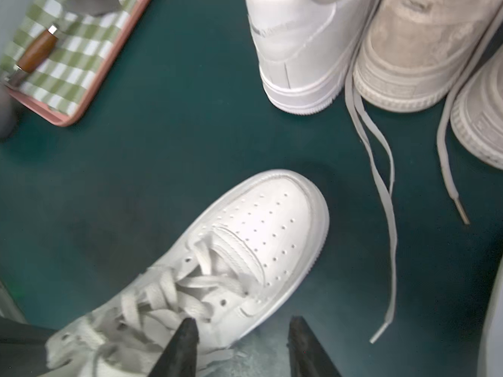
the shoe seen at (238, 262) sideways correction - 0.3 cm to the right
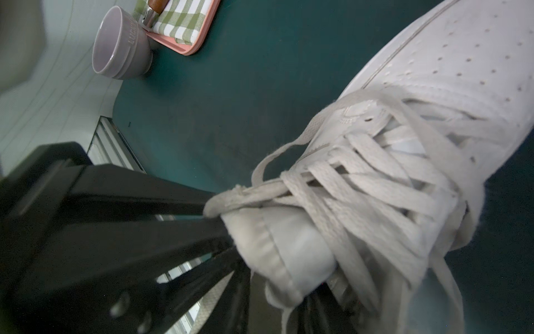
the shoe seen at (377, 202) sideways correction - 4.2 cm to the right
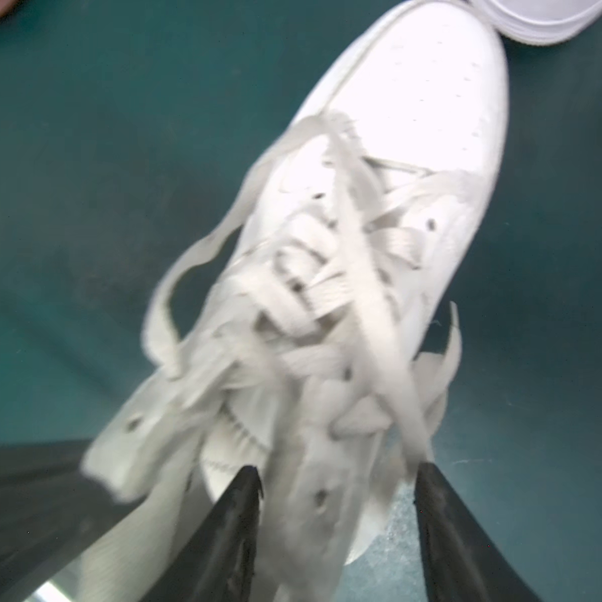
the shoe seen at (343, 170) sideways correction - 0.5 cm to the right
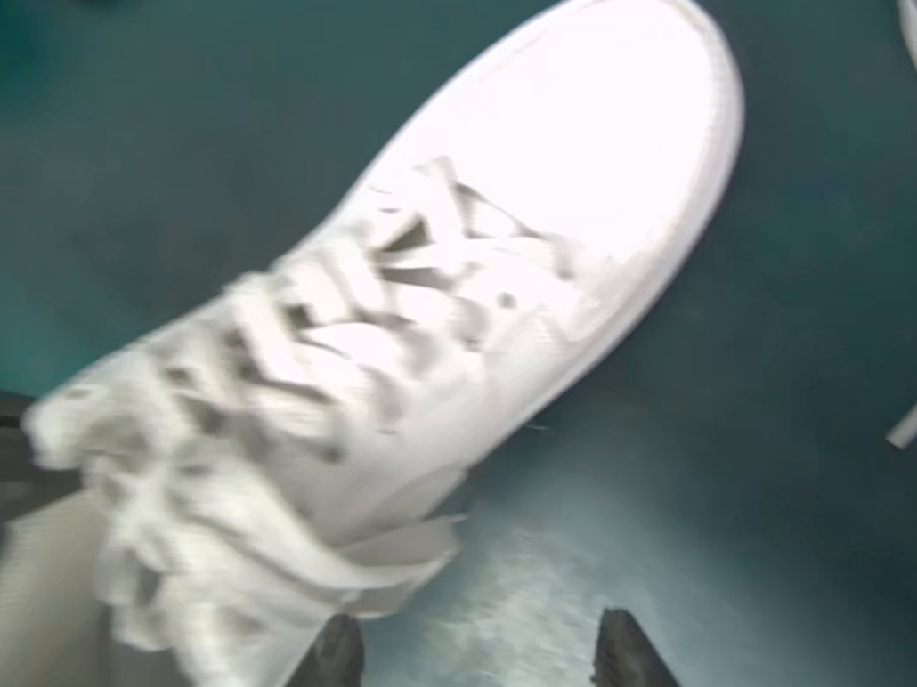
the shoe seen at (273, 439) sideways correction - 4.2 cm to the left
